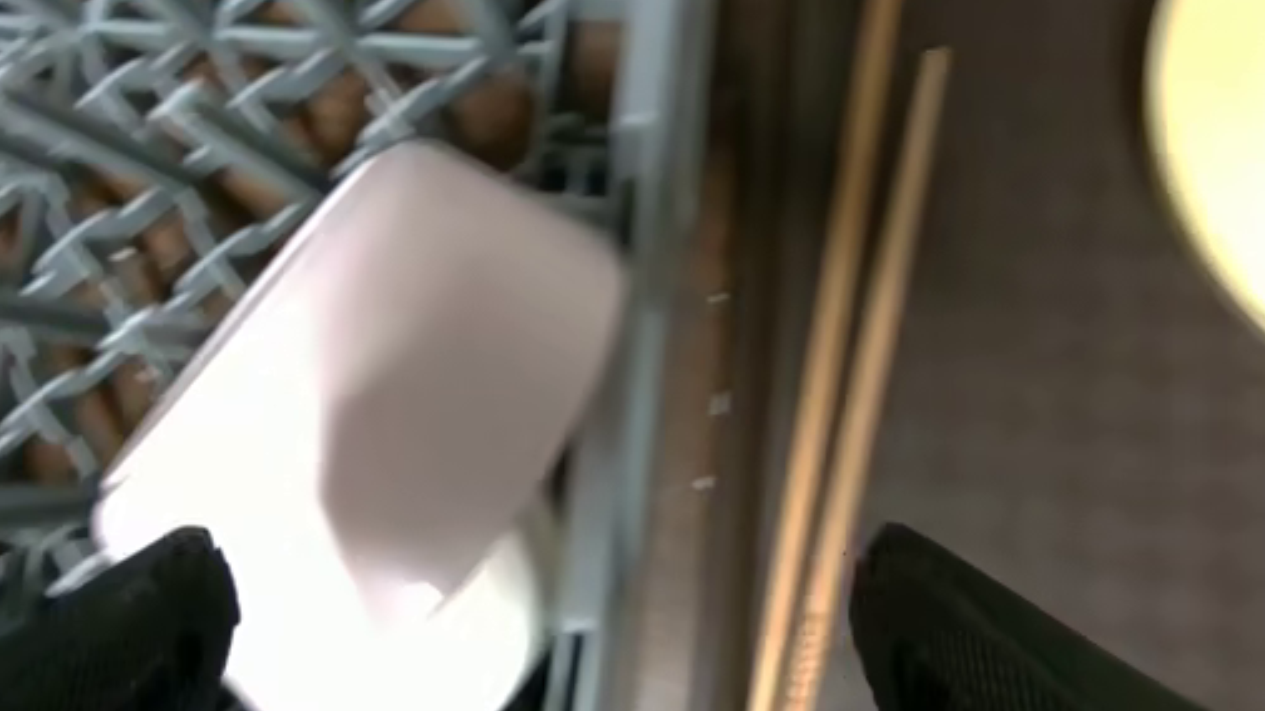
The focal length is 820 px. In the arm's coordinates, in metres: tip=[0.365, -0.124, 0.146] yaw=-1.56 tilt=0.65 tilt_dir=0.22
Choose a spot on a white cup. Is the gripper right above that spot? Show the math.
White cup: at (387, 423)
Spot straight below the gripper: (572, 526)
Error right in the picture ≈ -0.024 m
Error up in the picture ≈ 0.017 m
Picture right, in the arm's axes = (cos(yaw), sin(yaw)) = (cos(-1.56), sin(-1.56)) = (0.011, -1.000)
Picture up, in the arm's axes = (-sin(yaw), cos(yaw)) = (1.000, 0.011)
Move = error right × picture right + error up × picture up = -0.024 × (0.011, -1.000) + 0.017 × (1.000, 0.011) = (0.017, 0.024) m
Target = tip + move = (0.365, -0.124) + (0.017, 0.024) = (0.382, -0.100) m
Length of the move = √(0.017² + 0.024²) = 0.029 m
Lined up (within 0.02 m)? 0.029 ≥ 0.02, so no
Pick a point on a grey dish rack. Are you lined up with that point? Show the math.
Grey dish rack: at (26, 134)
Spot straight below the gripper: (572, 526)
Error right in the picture ≈ -0.202 m
Error up in the picture ≈ 0.117 m
Picture right, in the arm's axes = (cos(yaw), sin(yaw)) = (cos(-1.56), sin(-1.56)) = (0.011, -1.000)
Picture up, in the arm's axes = (-sin(yaw), cos(yaw)) = (1.000, 0.011)
Move = error right × picture right + error up × picture up = -0.202 × (0.011, -1.000) + 0.117 × (1.000, 0.011) = (0.115, 0.203) m
Target = tip + move = (0.365, -0.124) + (0.115, 0.203) = (0.480, 0.079) m
Length of the move = √(0.115² + 0.203²) = 0.233 m
Lined up (within 0.02 m)? 0.233 ≥ 0.02, so no
